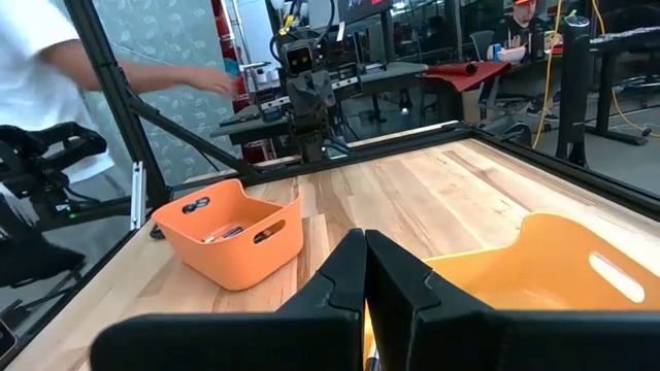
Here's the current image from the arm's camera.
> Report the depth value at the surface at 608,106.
2834 millimeters.
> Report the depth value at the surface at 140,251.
553 millimeters.
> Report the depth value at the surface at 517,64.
2405 millimeters.
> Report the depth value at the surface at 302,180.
728 millimeters.
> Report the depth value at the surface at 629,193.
408 millimeters.
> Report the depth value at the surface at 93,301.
439 millimeters.
